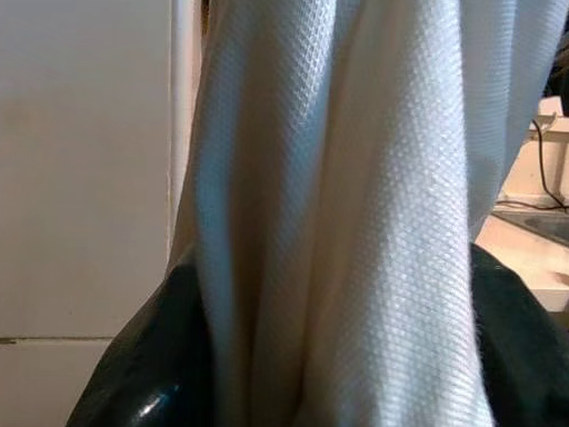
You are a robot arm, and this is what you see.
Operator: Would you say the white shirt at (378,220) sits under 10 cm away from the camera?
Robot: Yes.
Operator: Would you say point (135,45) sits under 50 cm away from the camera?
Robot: Yes.
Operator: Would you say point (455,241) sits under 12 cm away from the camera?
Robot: Yes.
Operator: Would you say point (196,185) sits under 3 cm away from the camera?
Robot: No.
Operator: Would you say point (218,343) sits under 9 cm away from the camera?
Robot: Yes.
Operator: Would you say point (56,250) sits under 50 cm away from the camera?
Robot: Yes.
